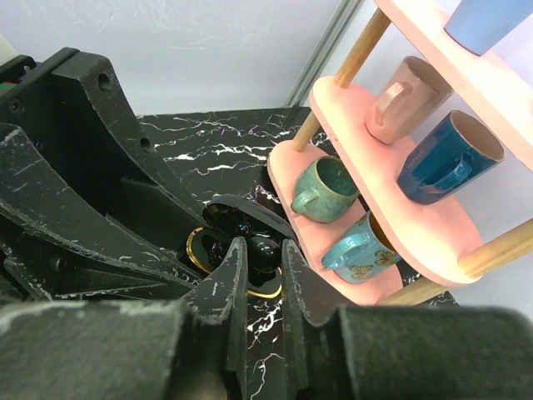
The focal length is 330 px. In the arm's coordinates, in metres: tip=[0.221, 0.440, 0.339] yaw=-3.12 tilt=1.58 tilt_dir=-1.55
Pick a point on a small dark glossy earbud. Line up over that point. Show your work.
Small dark glossy earbud: pixel (266, 248)
Going straight down, the gripper lands at: (260, 253)
Offset right in the picture ≈ 0.002 m
Offset up in the picture ≈ 0.003 m
Picture right, in the arm's axes = (cos(yaw), sin(yaw)) = (cos(-3.12), sin(-3.12)) = (-1.000, -0.022)
Picture up, in the arm's axes = (-sin(yaw), cos(yaw)) = (0.022, -1.000)
Move = offset right × picture right + offset up × picture up = 0.002 × (-1.000, -0.022) + 0.003 × (0.022, -1.000) = (-0.002, -0.003) m
New position = tip + move = (0.221, 0.440) + (-0.002, -0.003) = (0.219, 0.437) m
Distance to move = √((-0.002)² + (-0.003)²) = 0.004 m
Lined up before the move (within 0.02 m)? 0.004 < 0.02, so yes
